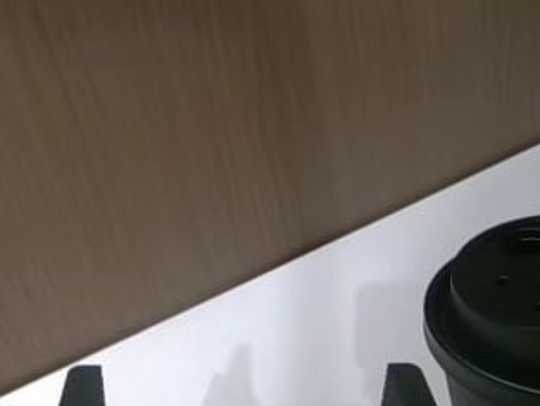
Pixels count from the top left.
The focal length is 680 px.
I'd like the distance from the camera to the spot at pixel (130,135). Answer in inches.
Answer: around 14.5 in
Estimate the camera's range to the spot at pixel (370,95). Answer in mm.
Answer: around 446 mm
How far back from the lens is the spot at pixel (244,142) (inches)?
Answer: around 16.1 in
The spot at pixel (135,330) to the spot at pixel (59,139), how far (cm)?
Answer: around 13.1 cm
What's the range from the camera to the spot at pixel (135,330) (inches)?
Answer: around 16.2 in
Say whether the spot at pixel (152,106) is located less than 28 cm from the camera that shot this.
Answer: no
